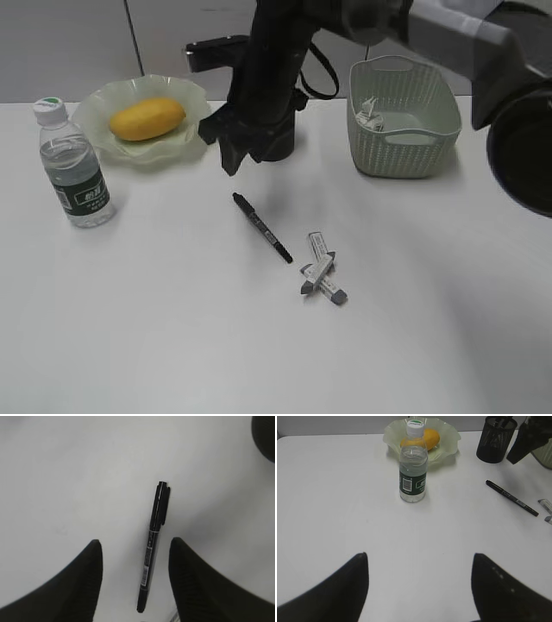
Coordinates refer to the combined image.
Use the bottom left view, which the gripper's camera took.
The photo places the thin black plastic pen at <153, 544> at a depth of 0.208 metres.
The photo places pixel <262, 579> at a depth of 0.206 metres.
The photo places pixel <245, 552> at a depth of 0.206 metres.
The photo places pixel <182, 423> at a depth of 0.200 metres.
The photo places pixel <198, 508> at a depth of 0.207 metres.
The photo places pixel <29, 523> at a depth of 0.237 metres.
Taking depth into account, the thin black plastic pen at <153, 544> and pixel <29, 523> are 0.141 metres apart.
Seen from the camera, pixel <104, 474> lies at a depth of 0.216 metres.
